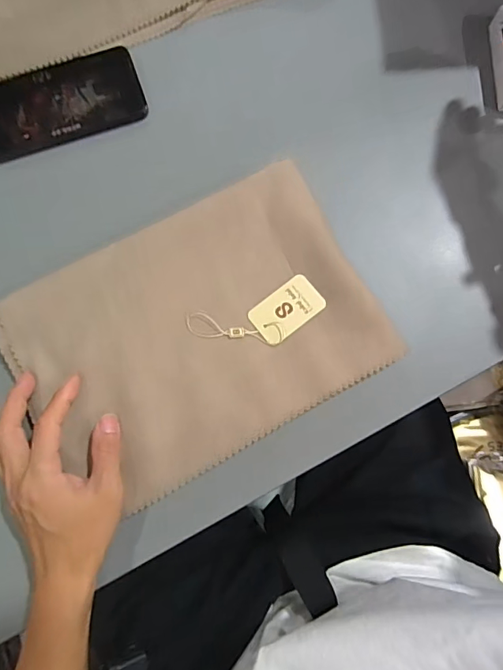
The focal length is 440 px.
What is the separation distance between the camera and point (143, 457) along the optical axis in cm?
37.1

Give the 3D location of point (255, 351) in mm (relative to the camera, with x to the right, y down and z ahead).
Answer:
(4, 14, 392)

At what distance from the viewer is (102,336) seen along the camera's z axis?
38.6 centimetres

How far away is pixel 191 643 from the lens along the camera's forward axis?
0.44 meters

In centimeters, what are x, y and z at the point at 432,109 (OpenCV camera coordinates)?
(18.9, -23.6, 45.0)

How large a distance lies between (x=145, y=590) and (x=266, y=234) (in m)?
0.37

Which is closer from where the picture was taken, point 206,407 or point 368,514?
point 206,407

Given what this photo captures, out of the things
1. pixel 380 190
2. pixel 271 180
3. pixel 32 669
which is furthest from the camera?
pixel 380 190

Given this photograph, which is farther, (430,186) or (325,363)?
(430,186)

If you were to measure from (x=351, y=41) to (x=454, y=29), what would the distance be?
11.1cm

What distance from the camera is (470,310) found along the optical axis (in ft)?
1.37

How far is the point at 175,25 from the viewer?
46.7 centimetres

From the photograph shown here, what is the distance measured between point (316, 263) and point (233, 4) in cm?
31.5

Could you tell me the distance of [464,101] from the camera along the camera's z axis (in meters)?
0.45

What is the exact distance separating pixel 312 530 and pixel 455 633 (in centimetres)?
17.2

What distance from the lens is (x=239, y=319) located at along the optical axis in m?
0.40

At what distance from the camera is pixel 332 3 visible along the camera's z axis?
1.545 ft

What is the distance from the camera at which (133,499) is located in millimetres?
369

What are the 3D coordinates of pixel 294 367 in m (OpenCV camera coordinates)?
(0.037, 0.028, 0.385)

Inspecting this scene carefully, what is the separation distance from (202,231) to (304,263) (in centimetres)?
9.7

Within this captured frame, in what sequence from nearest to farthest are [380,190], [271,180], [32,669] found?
[32,669] → [271,180] → [380,190]

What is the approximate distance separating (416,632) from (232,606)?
0.694 ft

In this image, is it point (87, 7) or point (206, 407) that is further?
point (87, 7)
